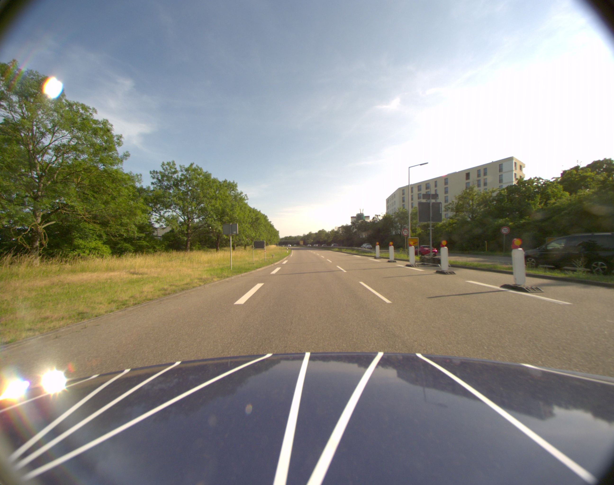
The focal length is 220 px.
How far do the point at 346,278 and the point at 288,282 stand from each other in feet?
8.76

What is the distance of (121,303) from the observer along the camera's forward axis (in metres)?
5.98

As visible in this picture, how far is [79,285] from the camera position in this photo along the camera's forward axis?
8511 mm

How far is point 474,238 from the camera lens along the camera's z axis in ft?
88.7

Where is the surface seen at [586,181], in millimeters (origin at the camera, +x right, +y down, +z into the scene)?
(39788, -9011, 30826)

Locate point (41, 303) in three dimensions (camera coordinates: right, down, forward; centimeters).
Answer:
(-786, 173, 635)

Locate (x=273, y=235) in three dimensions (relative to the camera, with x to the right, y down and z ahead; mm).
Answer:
(-12141, -3387, 75873)

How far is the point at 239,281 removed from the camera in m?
10.2

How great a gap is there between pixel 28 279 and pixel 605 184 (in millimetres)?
39220

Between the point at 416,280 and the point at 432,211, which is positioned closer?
the point at 416,280

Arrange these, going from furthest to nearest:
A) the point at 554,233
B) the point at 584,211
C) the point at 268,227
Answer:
the point at 268,227 → the point at 554,233 → the point at 584,211

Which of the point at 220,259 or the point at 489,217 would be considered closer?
the point at 220,259

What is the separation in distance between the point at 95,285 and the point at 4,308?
9.42 ft

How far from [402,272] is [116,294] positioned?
1200 cm

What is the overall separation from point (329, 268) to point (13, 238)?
2141 cm

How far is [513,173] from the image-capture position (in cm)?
5514

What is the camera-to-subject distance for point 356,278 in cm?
981

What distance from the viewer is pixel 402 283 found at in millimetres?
8351

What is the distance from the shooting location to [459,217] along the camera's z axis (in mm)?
33090

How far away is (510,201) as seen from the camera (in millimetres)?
26491

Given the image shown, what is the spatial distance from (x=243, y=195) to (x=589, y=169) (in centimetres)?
5750

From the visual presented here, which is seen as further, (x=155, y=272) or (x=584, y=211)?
(x=584, y=211)

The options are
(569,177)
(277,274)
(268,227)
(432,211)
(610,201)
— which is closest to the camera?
(277,274)
